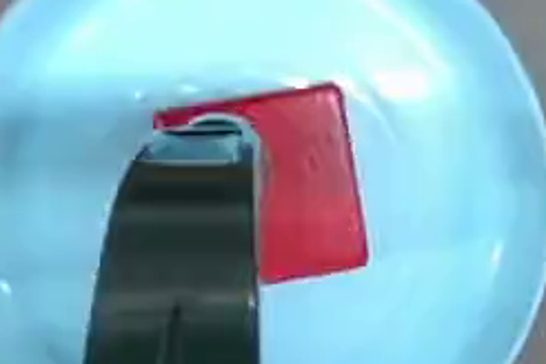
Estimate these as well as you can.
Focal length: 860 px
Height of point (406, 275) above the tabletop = 0 millimetres
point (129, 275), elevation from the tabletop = 151 millimetres
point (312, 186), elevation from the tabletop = 50 millimetres
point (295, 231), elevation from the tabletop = 52 millimetres
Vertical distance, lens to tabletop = 276 millimetres
